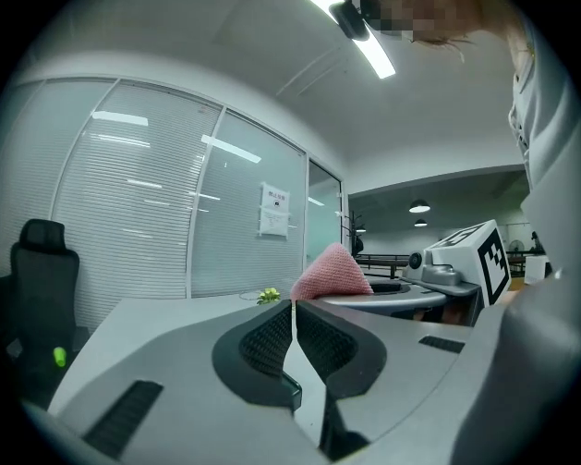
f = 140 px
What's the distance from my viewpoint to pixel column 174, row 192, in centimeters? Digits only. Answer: 73.4
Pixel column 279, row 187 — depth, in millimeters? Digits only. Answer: 1333
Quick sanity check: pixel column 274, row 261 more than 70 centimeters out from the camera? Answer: Yep
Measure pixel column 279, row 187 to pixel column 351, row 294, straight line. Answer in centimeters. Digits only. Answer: 133.5
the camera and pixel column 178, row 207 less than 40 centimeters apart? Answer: Nope
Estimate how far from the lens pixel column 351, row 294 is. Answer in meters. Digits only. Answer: 0.105
